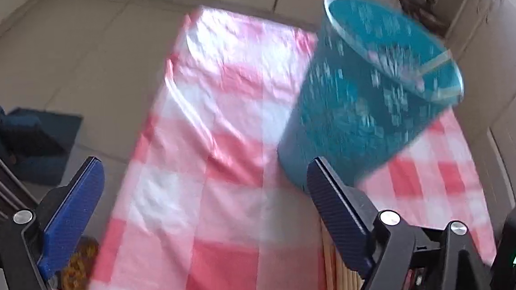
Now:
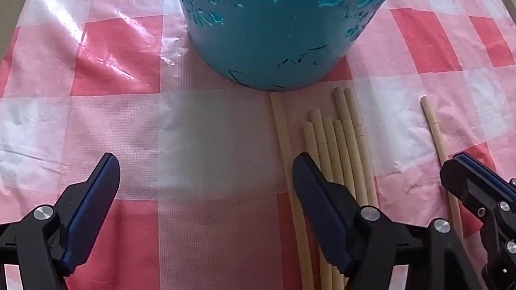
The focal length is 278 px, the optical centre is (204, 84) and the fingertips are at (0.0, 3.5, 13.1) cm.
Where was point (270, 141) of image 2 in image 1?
[317, 224]
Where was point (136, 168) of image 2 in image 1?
[247, 228]
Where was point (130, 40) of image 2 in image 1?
[243, 152]
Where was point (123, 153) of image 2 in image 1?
[240, 219]
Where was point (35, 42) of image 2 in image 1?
[174, 133]
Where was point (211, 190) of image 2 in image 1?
[288, 244]
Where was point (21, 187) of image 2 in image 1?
[165, 230]
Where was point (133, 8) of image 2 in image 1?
[243, 130]
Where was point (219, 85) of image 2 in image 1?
[293, 189]
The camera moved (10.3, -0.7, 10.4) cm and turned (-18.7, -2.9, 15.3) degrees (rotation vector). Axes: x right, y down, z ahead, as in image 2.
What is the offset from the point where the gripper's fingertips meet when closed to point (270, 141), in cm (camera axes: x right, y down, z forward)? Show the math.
Match in image 1: (317, 224)
Lens distortion: too large to triangulate
Depth: about 13.2 cm
Right of the camera: about 3.3 cm
Down from the camera: about 2.8 cm
From the fingertips = (right, down, depth) - fingertips = (3.3, 2.8, 13.2) - (0.0, 3.5, 13.1) = (3.3, -0.7, 0.1) cm
If I closed now, would that point be between the fingertips? maybe
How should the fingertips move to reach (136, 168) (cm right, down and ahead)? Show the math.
Match in image 1: (247, 228)
Lens distortion: too large to triangulate
Depth: about 12.8 cm
Right of the camera: about -3.3 cm
Down from the camera: about 4.1 cm
From the fingertips = (right, down, depth) - fingertips = (-3.3, 4.1, 12.8) - (0.0, 3.5, 13.1) = (-3.3, 0.6, -0.3) cm
If I closed now, would that point be between the fingertips? maybe
